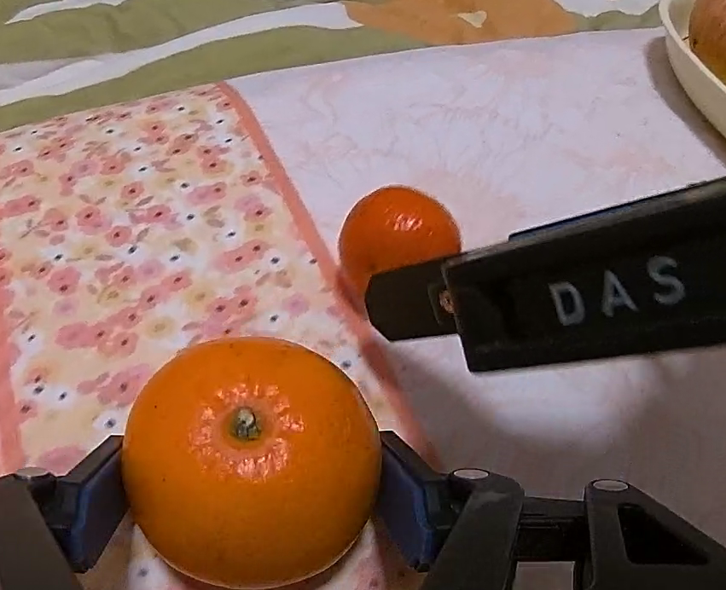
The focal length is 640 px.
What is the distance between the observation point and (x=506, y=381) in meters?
0.19

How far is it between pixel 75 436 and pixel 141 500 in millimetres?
53

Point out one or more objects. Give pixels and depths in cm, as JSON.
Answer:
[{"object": "floral towel", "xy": [110, 241], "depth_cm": 20.6}, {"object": "tangerine", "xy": [392, 224], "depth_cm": 18.0}, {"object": "cream fruit bowl", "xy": [716, 96], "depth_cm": 26.5}]

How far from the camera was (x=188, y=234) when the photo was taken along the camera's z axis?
0.691ft

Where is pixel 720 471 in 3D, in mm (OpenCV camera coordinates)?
(118, 55, 177)

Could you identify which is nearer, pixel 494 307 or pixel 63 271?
pixel 494 307

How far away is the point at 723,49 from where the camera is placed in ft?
0.91

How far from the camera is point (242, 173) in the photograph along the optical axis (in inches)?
9.13

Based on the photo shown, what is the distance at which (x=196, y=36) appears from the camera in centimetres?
60.4

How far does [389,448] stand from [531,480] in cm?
5.8

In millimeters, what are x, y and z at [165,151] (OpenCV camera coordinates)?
(-76, -57, 236)

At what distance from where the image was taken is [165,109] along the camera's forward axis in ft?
0.83

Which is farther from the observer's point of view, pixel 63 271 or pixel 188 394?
pixel 63 271

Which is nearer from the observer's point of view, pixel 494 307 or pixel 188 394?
pixel 494 307

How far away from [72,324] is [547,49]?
0.28 metres

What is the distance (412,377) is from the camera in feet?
0.61

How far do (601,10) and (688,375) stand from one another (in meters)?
0.71

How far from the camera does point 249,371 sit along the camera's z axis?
0.418 ft
